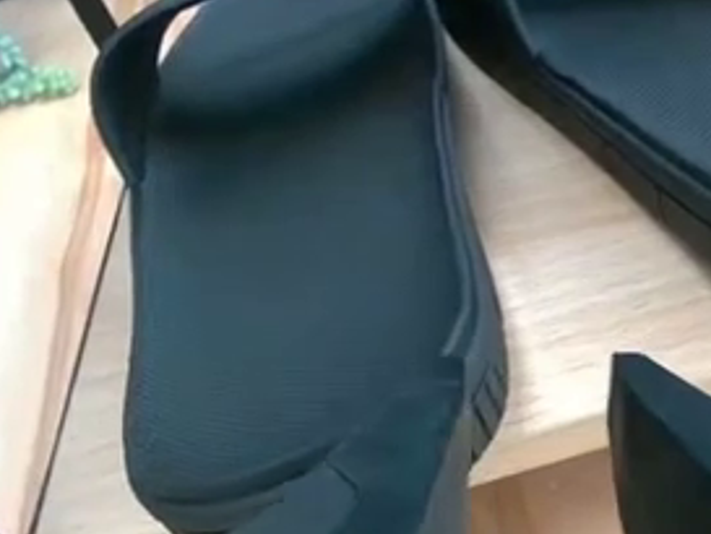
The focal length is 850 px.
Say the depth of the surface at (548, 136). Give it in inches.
About 10 inches from the camera.
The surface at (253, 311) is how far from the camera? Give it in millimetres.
I'd say 186 millimetres.
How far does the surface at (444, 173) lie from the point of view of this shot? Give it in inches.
The camera is 8 inches from the surface at (444, 173).
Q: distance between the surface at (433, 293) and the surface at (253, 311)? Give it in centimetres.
Somewhere around 4 centimetres.
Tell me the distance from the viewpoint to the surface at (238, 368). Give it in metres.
That's 0.17 metres.
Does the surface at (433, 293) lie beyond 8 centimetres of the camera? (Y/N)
Y
